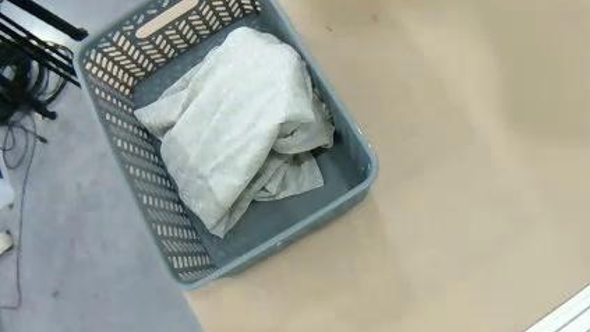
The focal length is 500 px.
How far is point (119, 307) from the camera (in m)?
1.495
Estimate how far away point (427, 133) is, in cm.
57.3
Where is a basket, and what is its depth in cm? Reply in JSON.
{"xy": [129, 63], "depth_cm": 57.0}
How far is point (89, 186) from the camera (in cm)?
156.0
